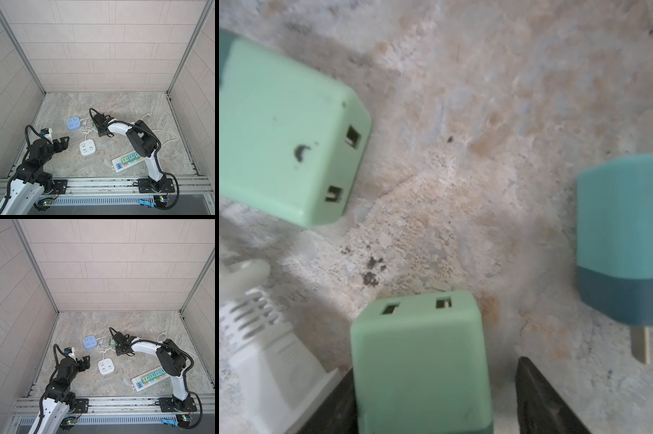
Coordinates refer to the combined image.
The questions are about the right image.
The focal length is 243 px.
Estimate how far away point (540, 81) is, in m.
0.09
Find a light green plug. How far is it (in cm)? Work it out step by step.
Position in the image: (422, 360)
Opposite edges: (353, 373), (486, 360)
Apparent span = sqrt((486 - 353)^2 + (373 - 360)^2) = 134 px
Real span ≈ 3.9 cm
Depth = focal length * real span / apparent span = 243 * 3.9 / 134 = 7.1 cm
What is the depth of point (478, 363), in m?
0.07
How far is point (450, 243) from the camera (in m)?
0.09
